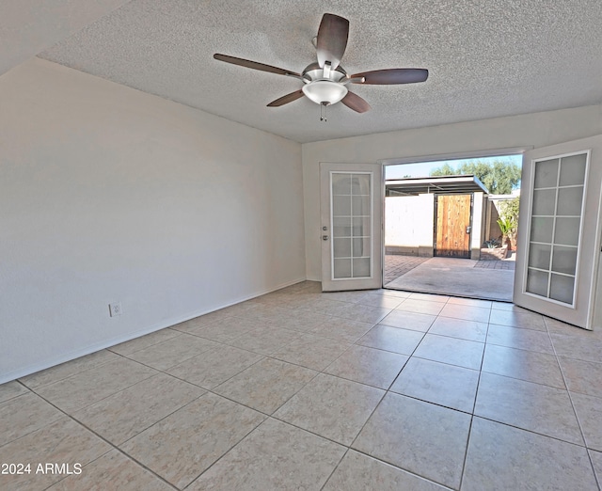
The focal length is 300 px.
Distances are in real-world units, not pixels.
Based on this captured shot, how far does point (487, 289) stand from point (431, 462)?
422 cm

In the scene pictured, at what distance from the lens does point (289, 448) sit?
1628mm

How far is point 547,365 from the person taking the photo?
2418 mm

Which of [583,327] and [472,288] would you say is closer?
[583,327]

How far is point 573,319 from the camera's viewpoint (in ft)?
10.6

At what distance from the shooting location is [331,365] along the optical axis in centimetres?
248

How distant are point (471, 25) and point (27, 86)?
10.5ft

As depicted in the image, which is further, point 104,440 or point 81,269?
point 81,269

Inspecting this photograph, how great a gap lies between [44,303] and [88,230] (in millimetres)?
667

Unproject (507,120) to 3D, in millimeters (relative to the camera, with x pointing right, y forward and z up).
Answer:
(2608, 3850, 1574)

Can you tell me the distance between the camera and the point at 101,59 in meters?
2.39

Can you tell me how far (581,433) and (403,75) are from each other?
7.87 ft

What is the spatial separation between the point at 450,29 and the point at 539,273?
3066 millimetres

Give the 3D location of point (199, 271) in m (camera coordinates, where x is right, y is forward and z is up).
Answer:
(-1.23, 3.70, -0.31)

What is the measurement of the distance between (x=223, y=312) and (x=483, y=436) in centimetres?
294

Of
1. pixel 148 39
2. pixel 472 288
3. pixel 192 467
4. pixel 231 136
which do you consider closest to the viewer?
pixel 192 467

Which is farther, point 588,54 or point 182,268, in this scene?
point 182,268

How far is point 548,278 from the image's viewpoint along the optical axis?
356 cm

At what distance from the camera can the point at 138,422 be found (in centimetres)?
183

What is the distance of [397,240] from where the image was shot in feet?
31.2

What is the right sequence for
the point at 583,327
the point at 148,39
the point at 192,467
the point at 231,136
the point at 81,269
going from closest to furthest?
the point at 192,467, the point at 148,39, the point at 81,269, the point at 583,327, the point at 231,136

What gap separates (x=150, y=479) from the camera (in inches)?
56.7

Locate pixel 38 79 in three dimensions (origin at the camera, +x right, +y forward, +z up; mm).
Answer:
(-2039, 2363, 1287)
